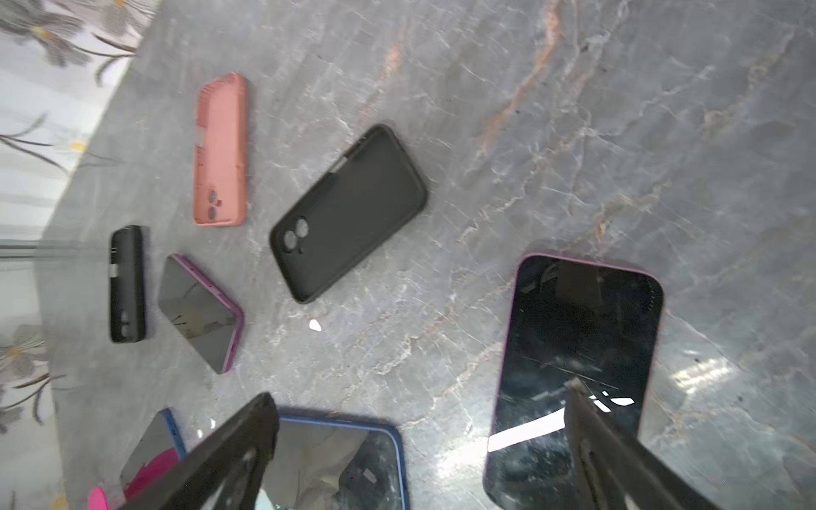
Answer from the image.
To touch the purple-edged phone @ (199,313) and then the blue-edged phone @ (336,463), should the gripper travel to the right or left?
Right
If the empty salmon case @ (221,150) must leave the photo by the nearest side, which way does it travel, right or left?
Left
If the photo were rotated 90 degrees clockwise, which would be further left: the blue-edged phone @ (336,463) or the pink-edged phone @ (578,371)?
The blue-edged phone
Sweeping upward from the bottom border of the picture, would the purple-edged phone @ (199,313) be reached after the blue-edged phone @ (336,463)?
Yes
